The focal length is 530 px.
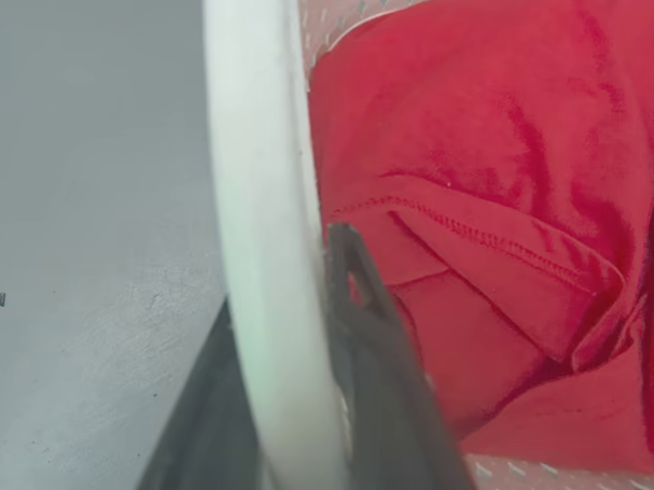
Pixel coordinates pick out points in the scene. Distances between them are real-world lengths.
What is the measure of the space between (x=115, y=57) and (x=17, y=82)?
0.272 feet

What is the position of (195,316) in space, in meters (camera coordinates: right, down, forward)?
(-0.105, 0.056, 0.427)

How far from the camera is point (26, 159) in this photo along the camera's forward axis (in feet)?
1.390

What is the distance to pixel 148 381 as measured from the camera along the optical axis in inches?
16.55

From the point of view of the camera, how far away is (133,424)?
41.5 cm

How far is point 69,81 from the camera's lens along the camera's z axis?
43.1 cm

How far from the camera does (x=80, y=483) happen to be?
40.2 cm

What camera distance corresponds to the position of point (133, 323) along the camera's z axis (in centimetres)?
42.2

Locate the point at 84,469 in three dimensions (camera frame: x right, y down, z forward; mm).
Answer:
(-183, 169, 405)

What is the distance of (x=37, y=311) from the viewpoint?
16.34 inches

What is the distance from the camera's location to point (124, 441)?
16.23 inches

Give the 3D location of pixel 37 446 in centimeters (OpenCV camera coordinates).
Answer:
(-22.0, 15.3, 40.6)

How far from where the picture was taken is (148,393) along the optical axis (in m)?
0.420
